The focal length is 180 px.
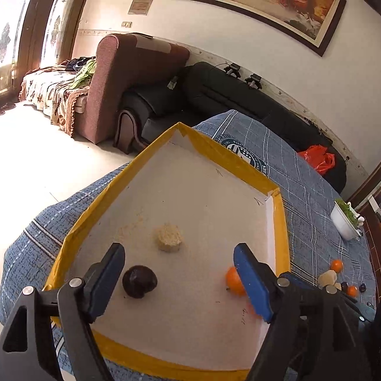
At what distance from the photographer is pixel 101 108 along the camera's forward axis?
3.539 ft

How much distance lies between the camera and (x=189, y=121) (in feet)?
4.387

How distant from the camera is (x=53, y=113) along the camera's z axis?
121.0 cm

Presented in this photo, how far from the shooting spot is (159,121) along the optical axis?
116.0cm

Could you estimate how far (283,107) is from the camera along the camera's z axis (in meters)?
1.364

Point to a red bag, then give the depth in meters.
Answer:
(317, 158), 1.013 meters

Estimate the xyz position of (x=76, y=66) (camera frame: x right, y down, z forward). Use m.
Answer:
(-1.279, -1.475, 1.408)

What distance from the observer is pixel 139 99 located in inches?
43.83

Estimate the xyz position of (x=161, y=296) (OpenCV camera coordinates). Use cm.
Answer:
(-2.6, 9.8, 14.6)

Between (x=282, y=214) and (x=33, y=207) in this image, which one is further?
(x=33, y=207)

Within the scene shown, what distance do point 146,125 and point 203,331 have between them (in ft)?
3.977

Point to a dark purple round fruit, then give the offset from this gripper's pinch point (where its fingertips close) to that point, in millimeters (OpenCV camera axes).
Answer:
(140, 281), offset (-32, 34, -1)

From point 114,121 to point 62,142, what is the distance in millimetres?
502

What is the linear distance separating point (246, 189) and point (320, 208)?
0.292 m

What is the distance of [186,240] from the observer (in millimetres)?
201

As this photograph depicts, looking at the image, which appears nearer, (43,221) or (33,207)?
(43,221)

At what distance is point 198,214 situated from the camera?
23.5 centimetres

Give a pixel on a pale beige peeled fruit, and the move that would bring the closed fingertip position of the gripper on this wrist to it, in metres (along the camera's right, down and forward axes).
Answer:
(168,237), offset (-0.014, 0.007, 0.047)

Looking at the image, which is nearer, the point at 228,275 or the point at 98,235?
the point at 98,235

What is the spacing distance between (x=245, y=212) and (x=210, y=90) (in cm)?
144.3
